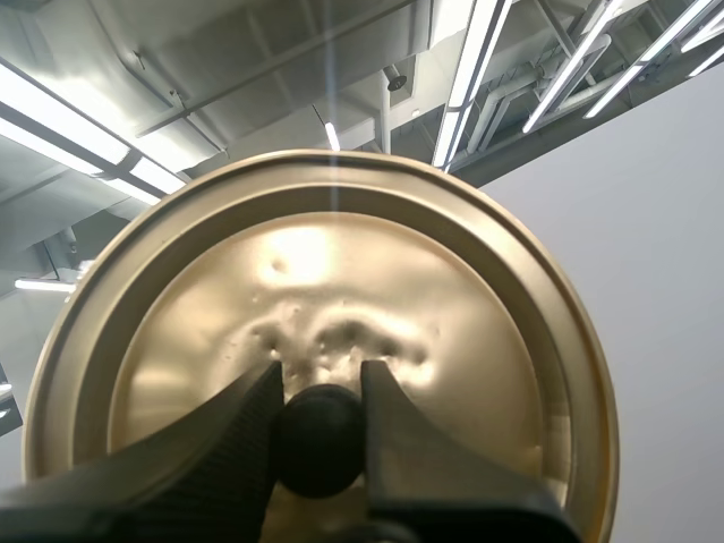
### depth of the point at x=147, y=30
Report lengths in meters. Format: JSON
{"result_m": 1.828}

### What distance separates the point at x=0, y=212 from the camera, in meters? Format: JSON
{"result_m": 2.482}

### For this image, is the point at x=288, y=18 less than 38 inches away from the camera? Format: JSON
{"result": false}

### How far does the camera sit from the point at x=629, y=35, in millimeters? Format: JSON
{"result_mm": 3764}

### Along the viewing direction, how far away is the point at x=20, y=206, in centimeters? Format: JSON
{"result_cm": 250.1}

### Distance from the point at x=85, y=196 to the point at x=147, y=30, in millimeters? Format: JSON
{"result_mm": 1216}

